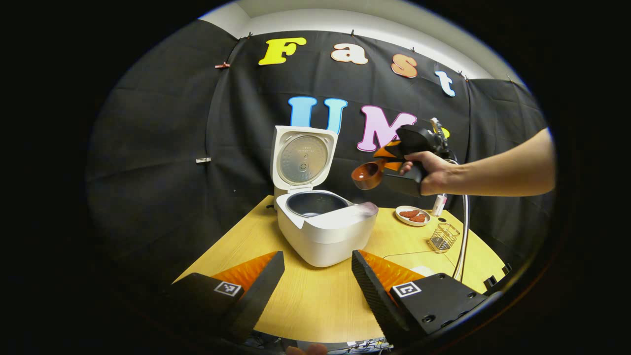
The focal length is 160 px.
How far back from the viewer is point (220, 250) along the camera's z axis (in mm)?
383

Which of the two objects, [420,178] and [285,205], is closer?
[420,178]

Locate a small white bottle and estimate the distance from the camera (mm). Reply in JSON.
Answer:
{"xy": [439, 204], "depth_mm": 694}

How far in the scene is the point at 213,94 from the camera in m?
0.688

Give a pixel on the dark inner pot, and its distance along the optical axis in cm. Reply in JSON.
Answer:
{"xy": [317, 203], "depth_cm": 63.1}

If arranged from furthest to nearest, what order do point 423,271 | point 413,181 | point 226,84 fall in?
1. point 226,84
2. point 423,271
3. point 413,181

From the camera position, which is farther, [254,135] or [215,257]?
[254,135]

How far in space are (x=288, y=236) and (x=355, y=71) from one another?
102.3cm

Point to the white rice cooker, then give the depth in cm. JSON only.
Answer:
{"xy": [323, 229], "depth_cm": 32.8}

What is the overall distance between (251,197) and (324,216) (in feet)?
2.291

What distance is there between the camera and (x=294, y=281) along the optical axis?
32.7 cm

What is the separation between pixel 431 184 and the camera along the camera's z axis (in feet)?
0.767

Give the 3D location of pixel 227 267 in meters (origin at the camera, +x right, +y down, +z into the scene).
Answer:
(-0.244, 0.271, 0.320)

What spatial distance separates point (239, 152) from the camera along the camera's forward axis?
2.775 ft

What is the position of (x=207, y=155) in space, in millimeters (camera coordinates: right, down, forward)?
(-662, -176, 792)

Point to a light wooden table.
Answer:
(315, 305)

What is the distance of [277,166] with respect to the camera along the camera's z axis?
0.514m

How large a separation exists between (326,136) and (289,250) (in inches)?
17.73

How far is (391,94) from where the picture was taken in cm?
72.9

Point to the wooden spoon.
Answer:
(367, 175)

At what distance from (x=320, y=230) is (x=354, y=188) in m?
0.619

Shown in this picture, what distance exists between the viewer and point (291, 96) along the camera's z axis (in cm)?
76.4

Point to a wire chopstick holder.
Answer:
[443, 237]
